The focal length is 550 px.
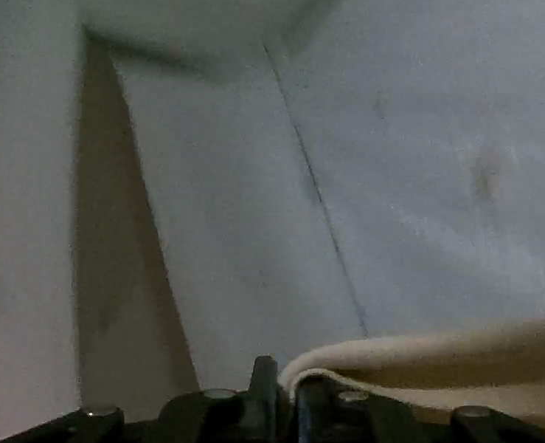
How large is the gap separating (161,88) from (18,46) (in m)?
0.365

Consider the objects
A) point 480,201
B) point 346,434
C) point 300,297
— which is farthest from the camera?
point 300,297

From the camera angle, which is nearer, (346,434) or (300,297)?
(346,434)

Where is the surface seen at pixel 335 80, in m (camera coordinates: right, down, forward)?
(0.123, -0.277, 1.054)

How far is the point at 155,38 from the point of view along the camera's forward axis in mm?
1269

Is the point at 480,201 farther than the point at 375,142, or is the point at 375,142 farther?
the point at 375,142

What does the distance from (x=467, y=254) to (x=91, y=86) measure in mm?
798

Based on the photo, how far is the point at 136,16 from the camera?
1.216m

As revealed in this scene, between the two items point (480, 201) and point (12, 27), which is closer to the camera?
point (480, 201)

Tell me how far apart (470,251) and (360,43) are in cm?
50.3

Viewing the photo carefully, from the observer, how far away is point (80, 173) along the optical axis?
2.919 feet

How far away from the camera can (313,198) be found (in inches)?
40.87

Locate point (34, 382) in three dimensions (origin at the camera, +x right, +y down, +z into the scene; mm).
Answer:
(-289, 191, 604)

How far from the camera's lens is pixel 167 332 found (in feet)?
2.769

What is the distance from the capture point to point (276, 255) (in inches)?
37.93

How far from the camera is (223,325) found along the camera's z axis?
885 mm

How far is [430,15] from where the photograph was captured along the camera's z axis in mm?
854

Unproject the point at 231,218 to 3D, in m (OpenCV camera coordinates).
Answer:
(-0.074, -0.006, 1.012)

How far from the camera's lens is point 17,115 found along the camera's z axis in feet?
2.718

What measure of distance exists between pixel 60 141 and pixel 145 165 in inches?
8.82

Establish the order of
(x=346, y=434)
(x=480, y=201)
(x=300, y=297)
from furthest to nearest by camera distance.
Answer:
(x=300, y=297), (x=480, y=201), (x=346, y=434)

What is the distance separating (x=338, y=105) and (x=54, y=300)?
62.4 cm

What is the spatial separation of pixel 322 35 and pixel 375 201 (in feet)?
1.473
